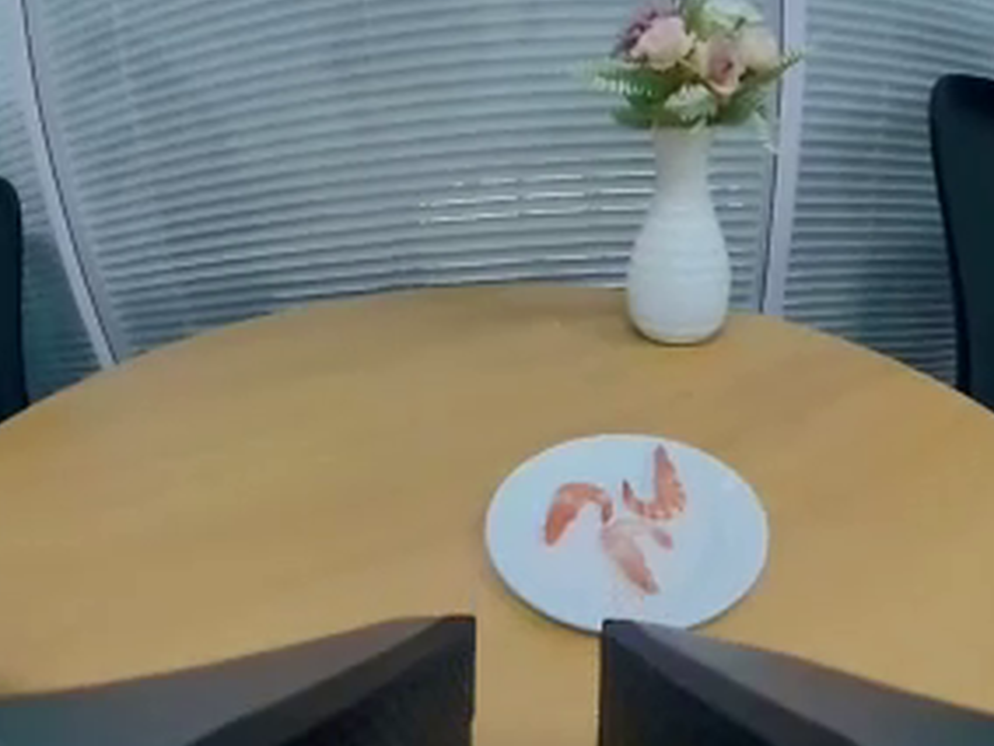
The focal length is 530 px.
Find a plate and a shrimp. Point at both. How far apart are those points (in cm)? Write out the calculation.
Plate: at (708, 579), depth ≈ 23.9 cm
Shrimp: at (631, 565), depth ≈ 25.5 cm
Difference across the image ≈ 3.6 cm
Depth difference = 25.5 − 23.9 = 1.6 cm
Distance = √(difference across the image² + depth difference²) = √(3.6² + 1.6²) = 3.9 cm
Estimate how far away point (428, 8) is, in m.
0.591
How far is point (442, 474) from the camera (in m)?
0.342
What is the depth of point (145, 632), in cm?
22.6
